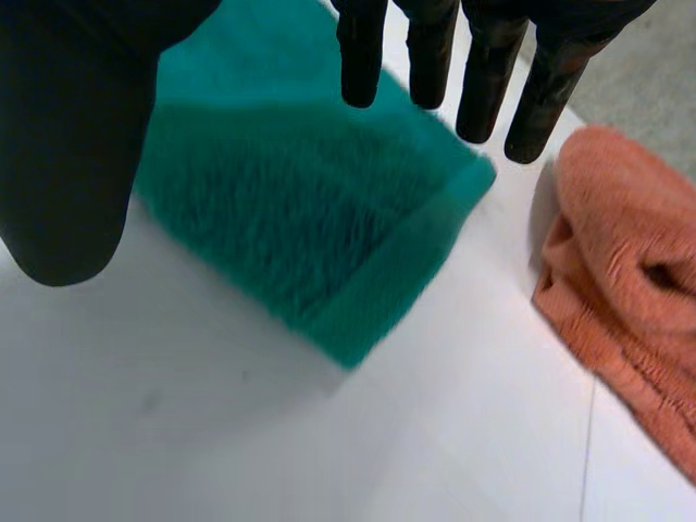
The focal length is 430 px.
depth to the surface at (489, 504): 142 mm
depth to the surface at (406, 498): 128 mm
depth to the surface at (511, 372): 180 mm
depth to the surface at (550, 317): 211 mm
